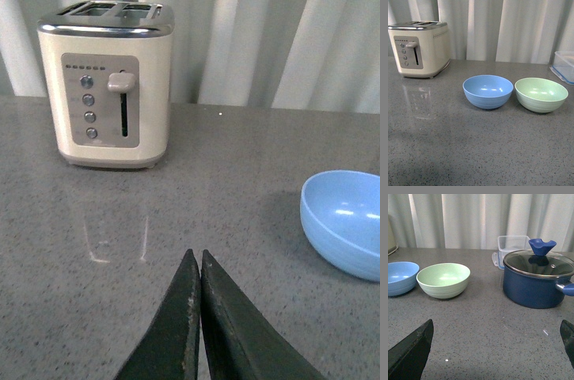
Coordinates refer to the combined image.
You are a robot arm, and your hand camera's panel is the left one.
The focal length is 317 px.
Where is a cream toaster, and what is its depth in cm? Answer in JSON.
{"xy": [110, 88], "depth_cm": 32.5}
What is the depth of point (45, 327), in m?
0.243
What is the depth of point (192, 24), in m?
0.590
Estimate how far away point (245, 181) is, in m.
0.428
